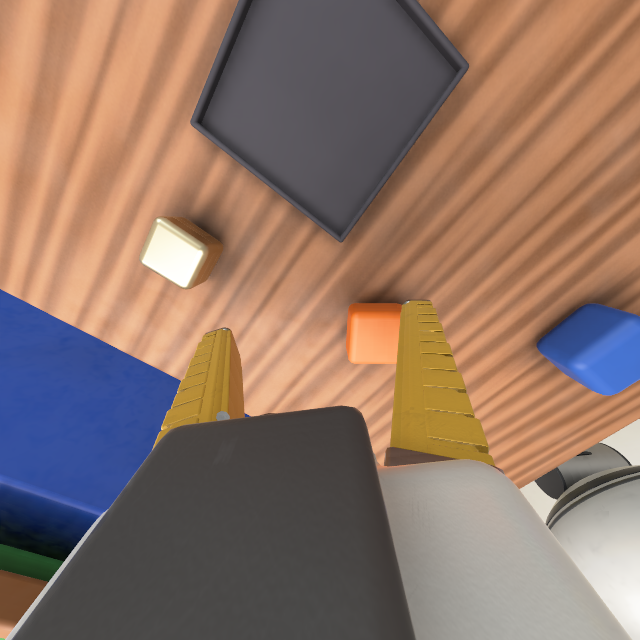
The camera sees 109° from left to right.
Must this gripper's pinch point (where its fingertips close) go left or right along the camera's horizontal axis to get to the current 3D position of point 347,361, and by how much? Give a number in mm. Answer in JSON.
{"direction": "right", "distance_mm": 30}

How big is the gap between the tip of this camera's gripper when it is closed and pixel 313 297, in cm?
4.6

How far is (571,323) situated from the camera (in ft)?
0.661

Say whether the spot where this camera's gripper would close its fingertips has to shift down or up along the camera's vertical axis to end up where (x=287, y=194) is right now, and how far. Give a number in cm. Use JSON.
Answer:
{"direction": "up", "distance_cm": 10.0}

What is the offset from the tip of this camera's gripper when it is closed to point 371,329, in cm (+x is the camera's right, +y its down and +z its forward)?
(4.4, 0.0, 1.6)

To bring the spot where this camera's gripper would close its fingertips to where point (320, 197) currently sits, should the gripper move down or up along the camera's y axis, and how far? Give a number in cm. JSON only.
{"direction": "up", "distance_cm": 10.0}

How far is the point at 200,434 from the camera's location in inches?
1.29

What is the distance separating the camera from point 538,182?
17.1 centimetres

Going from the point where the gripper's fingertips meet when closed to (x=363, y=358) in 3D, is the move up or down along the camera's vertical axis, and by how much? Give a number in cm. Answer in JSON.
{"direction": "down", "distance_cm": 2.5}

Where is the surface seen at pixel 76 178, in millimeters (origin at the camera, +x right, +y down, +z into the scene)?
(-182, -106, 170)

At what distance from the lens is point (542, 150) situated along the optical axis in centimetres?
16.3

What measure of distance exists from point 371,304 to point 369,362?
1.99 inches

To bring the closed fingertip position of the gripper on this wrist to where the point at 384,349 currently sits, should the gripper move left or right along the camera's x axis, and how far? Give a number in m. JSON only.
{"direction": "right", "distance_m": 0.057}

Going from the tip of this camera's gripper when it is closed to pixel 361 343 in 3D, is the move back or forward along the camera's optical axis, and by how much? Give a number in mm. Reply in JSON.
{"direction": "forward", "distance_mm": 21}

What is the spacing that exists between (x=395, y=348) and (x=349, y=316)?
0.155 ft

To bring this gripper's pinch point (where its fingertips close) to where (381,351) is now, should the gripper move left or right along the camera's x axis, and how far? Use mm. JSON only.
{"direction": "right", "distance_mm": 54}

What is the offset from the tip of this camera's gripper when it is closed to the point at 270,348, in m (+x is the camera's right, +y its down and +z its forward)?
(-0.047, 0.020, 0.057)

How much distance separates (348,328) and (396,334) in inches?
1.59

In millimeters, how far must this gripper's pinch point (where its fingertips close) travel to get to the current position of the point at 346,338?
53

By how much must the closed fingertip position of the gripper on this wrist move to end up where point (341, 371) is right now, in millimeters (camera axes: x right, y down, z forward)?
(24, 46, 68)
